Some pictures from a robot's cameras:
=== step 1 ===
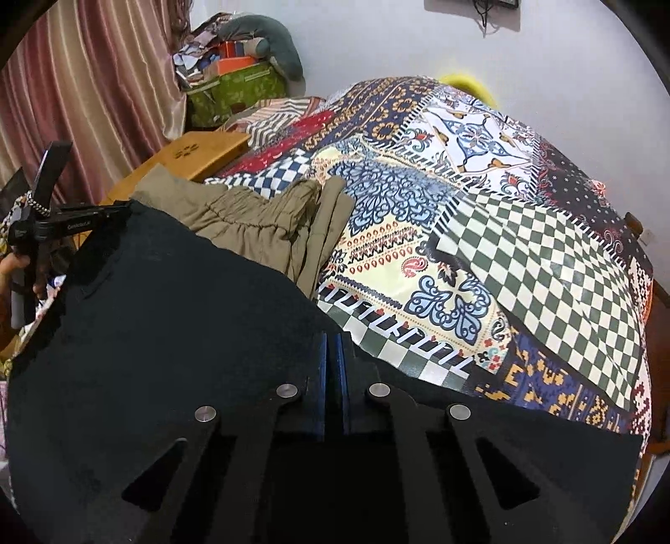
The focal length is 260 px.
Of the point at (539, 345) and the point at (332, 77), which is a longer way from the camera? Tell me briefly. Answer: The farther one is the point at (332, 77).
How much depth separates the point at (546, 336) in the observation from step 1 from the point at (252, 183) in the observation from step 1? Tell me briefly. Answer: The gap is 18.2 cm.
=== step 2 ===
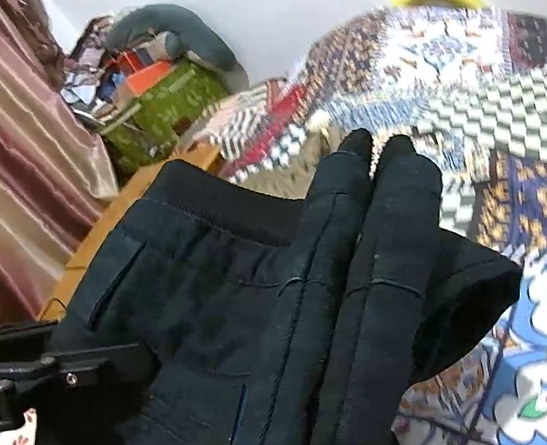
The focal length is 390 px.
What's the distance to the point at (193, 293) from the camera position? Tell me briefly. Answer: Looks like 18.0 cm.
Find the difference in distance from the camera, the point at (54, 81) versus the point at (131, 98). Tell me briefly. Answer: by 25.2 cm
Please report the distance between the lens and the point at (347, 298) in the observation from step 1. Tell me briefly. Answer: It's about 17.5 cm away.
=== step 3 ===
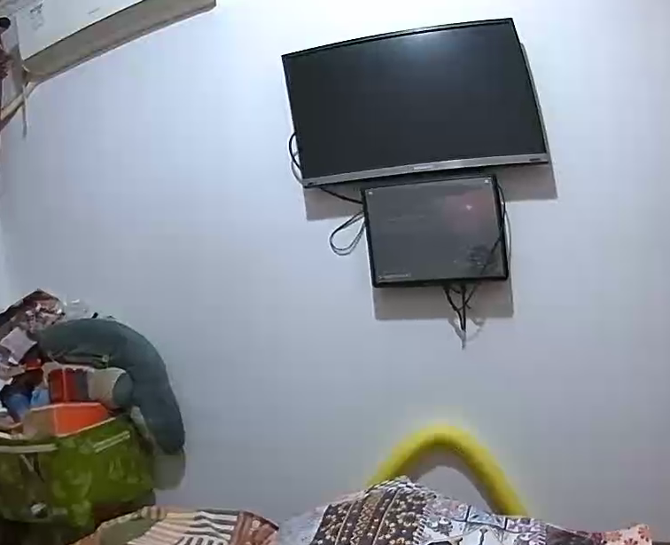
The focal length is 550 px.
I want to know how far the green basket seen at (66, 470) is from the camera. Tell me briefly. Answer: Looks like 142.7 cm.
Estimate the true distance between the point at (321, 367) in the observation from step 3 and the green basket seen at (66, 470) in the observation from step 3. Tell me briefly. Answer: ~86.9 cm
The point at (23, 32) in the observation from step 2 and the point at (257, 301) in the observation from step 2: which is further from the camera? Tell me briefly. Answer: Probably the point at (23, 32) in the observation from step 2.
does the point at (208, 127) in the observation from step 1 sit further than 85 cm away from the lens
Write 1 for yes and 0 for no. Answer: 1
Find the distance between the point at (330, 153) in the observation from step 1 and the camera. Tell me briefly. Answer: Approximately 29.1 cm.
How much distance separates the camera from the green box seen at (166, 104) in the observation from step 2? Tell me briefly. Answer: 156.5 cm, roughly.
